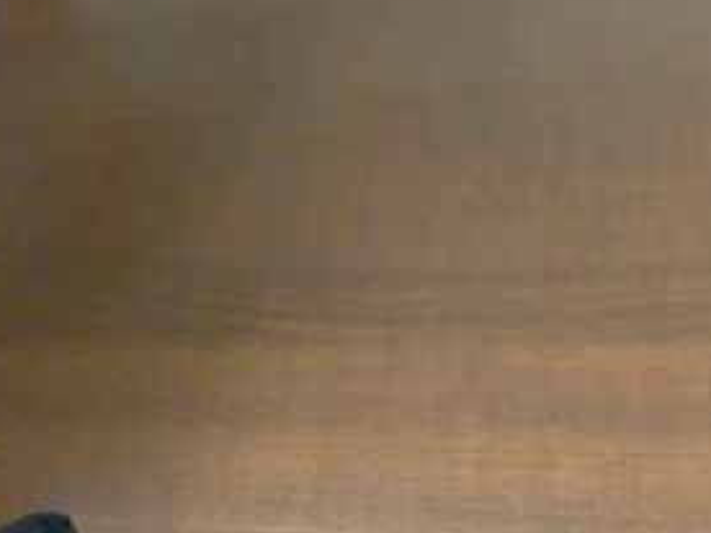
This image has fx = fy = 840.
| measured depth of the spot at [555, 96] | 0.48 metres |
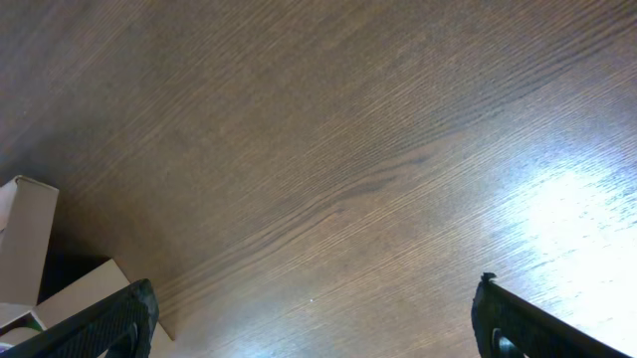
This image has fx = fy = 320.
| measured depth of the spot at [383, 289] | 0.35 metres |
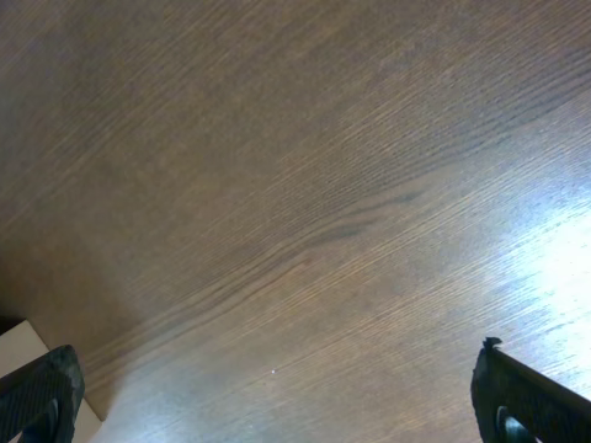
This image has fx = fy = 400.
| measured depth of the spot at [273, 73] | 0.30 metres |
